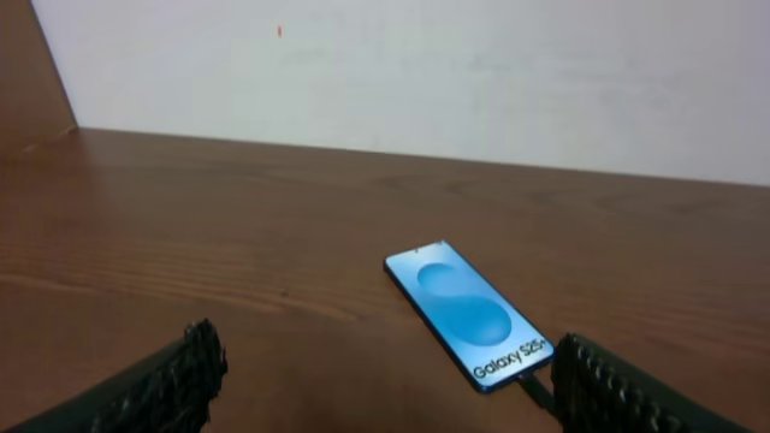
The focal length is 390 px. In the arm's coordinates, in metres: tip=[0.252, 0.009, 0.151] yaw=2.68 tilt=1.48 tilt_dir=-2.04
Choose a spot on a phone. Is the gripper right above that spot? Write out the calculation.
Phone: pixel (469, 315)
Going straight down, the gripper lands: below the image
Gap right in the image: about 0.078 m
Gap up in the image: about 0.168 m
Image right, in the arm's axes = (cos(yaw), sin(yaw)) = (cos(2.68), sin(2.68)) = (-0.895, 0.445)
Image up, in the arm's axes = (-sin(yaw), cos(yaw)) = (-0.445, -0.895)
Move = gap right * image right + gap up * image up = 0.078 * (-0.895, 0.445) + 0.168 * (-0.445, -0.895) = (-0.145, -0.116) m
Goal = tip + move = (0.252, 0.009) + (-0.145, -0.116) = (0.107, -0.107) m
Length of the move = sqrt((-0.145)^2 + (-0.116)^2) = 0.186 m
Lined up (within 0.02 m)? 0.186 >= 0.02, so no
